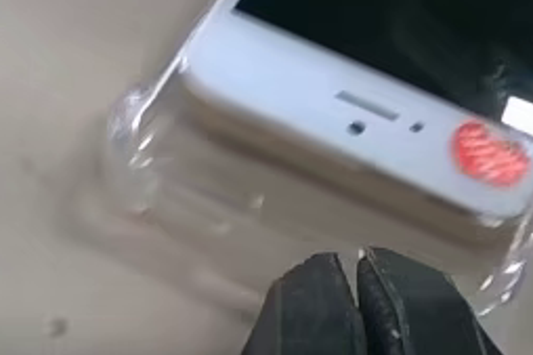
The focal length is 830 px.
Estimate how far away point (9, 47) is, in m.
0.12
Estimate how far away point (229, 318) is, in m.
0.10
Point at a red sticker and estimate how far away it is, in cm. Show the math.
Location: (494, 150)
Edges: (451, 135), (521, 178)
Size in the image = sqrt((521 - 451)**2 + (178 - 135)**2) = 82 px
Real size ~ 1.1 cm
Distance = focal length * real size / size in the image = 830 * 1.1 / 82 = 11.1 cm
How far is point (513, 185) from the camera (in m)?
0.11
